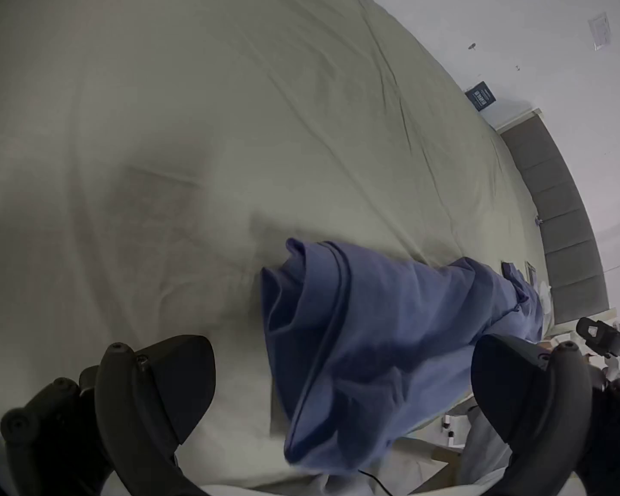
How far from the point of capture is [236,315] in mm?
113

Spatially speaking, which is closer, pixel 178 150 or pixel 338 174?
pixel 178 150

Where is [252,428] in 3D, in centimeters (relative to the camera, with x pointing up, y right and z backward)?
(-8.8, -3.1, -9.9)

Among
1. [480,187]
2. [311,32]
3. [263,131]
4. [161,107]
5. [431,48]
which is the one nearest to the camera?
[161,107]

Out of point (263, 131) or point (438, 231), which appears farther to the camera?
point (438, 231)

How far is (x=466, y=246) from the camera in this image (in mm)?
283

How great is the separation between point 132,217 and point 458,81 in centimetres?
143.3

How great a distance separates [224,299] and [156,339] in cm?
3.8

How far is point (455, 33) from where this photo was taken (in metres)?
0.659

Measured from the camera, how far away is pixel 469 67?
802mm

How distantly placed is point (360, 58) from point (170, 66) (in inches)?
9.50

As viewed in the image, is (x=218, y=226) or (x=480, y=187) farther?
(x=480, y=187)

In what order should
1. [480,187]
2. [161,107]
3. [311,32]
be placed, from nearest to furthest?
1. [161,107]
2. [311,32]
3. [480,187]

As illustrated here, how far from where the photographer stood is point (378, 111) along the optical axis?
23.0cm

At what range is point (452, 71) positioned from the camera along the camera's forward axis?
2.799ft

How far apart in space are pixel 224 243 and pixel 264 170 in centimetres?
5.0

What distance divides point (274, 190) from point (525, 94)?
163.0 cm

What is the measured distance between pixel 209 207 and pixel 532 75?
1.611 meters

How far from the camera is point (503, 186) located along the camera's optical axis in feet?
1.990

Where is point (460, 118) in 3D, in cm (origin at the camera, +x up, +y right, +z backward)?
(33.4, 38.8, -49.1)

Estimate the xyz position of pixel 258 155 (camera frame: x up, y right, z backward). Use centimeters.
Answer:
(5.4, -3.2, -13.8)

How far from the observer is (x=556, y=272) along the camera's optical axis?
2.305 ft

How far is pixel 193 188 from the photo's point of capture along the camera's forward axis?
11.4cm
